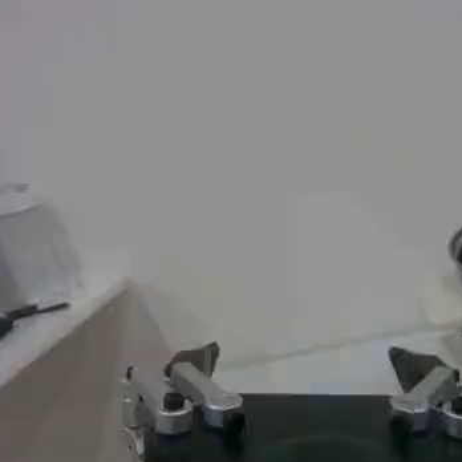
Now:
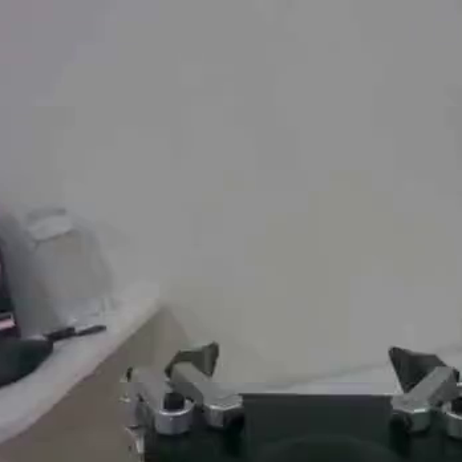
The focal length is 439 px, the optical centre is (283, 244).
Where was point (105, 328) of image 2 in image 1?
[69, 305]
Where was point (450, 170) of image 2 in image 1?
[414, 150]
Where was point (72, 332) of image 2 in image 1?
[34, 310]
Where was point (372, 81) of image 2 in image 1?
[339, 59]
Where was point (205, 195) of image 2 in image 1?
[171, 172]
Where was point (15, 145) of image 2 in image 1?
out of view
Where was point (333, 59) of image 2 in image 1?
[301, 35]
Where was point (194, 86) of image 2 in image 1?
[160, 60]
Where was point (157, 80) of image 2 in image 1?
[121, 53]
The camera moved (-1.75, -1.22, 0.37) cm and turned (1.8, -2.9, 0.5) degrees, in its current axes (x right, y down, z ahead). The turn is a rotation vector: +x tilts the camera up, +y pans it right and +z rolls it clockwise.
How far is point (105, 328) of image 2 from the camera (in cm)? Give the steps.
Same point in image 1: (69, 305)
Lens distortion: small
Without the rotation = (69, 305) rotated by (-1.8, 2.9, -0.5) degrees = (95, 319)
Parallax in x = 95 − 105 = -10 px
Pixels from centre = 95 − 283 = -188 px
Depth = (focal length × move right − pixels from centre × move ahead) / parallax = (439 × (-1.75) − (-188) × 0.37) / (-10) = (-768.25 − (-69.56)) / (-10) = -698.69 / (-10) = 69.9 cm
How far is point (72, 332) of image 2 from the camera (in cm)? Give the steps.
Same point in image 1: (34, 310)
Lens distortion: small
Without the rotation = (34, 310) rotated by (-1.8, 2.9, -0.5) degrees = (62, 324)
Parallax in x = 62 − 72 = -10 px
Pixels from centre = 62 − 283 = -221 px
Depth = (focal length × move right − pixels from centre × move ahead) / parallax = (439 × (-1.75) − (-221) × 0.37) / (-10) = (-768.25 − (-81.77)) / (-10) = -686.48 / (-10) = 68.6 cm
